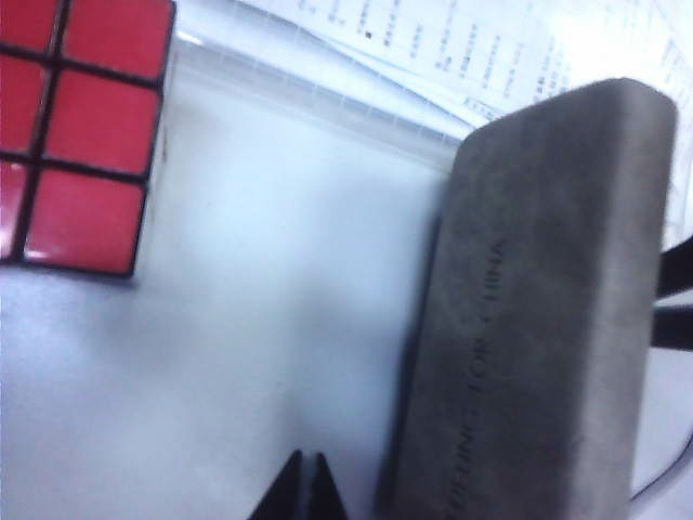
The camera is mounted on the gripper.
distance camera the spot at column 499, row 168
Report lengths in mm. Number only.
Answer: 142
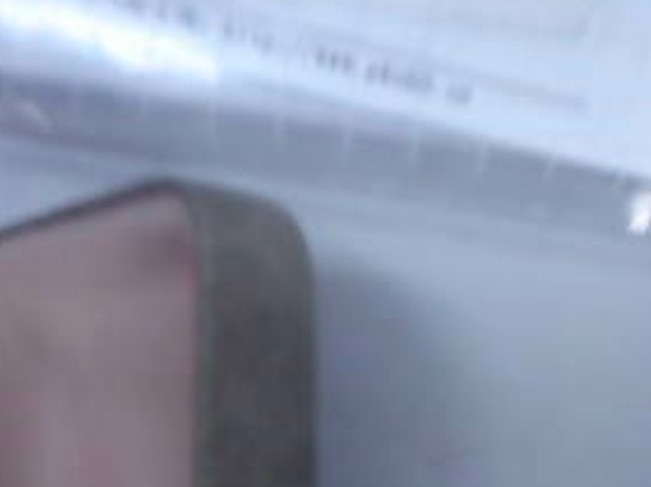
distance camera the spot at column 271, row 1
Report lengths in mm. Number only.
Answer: 160
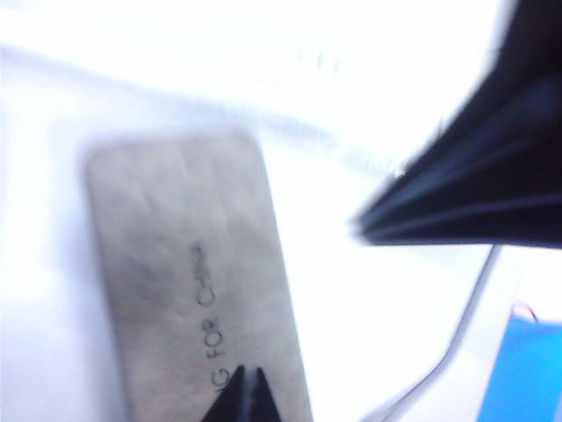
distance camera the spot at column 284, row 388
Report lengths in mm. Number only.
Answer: 188
